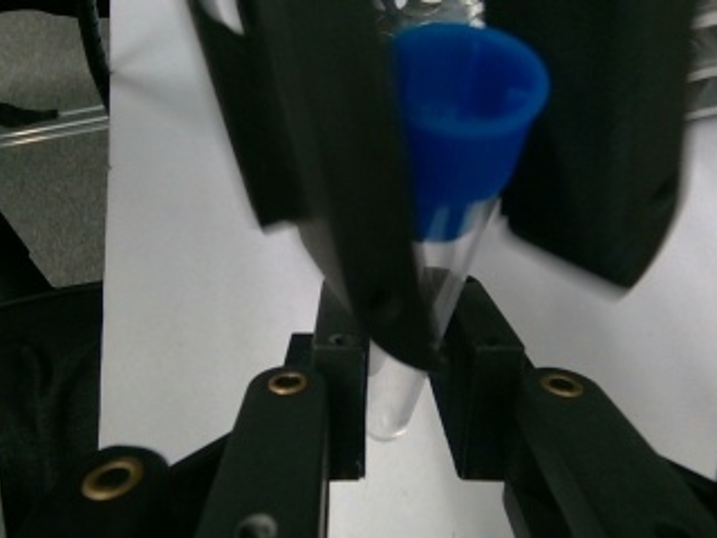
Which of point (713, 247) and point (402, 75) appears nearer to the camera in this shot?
point (402, 75)

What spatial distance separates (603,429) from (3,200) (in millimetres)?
1360

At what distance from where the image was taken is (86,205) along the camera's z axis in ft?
3.571

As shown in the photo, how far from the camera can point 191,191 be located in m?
0.253

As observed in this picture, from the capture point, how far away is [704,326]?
0.209 m

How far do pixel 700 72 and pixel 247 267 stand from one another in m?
0.224

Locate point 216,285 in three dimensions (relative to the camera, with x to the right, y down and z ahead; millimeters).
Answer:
(-67, 8, 227)

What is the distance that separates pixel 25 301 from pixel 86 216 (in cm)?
74.7

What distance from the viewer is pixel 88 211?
1080 mm

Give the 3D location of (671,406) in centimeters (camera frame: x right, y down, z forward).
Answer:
(12.4, 5.5, 19.4)

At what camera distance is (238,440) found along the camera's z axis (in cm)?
7.2

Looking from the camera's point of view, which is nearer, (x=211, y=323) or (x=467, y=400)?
(x=467, y=400)

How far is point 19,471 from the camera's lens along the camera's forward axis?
0.951 feet

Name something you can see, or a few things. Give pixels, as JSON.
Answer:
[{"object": "blue cap", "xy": [467, 110]}, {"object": "clear plastic test tube", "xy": [395, 397]}]

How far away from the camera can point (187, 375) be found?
0.208 metres

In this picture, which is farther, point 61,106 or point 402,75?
point 61,106

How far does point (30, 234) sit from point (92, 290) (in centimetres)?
82.7

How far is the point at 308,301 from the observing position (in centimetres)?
22.2
